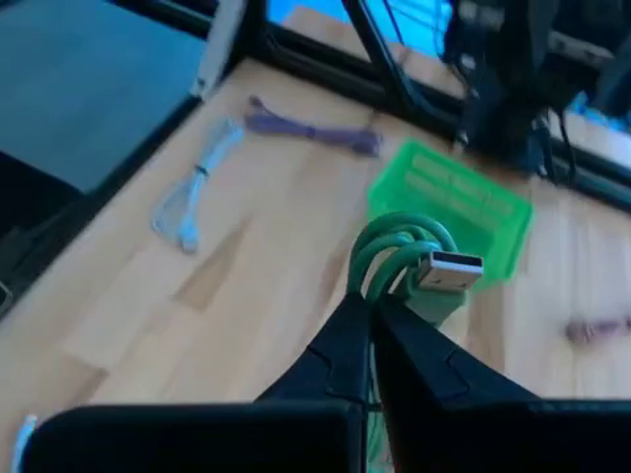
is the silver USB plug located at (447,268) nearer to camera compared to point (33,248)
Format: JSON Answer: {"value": true}
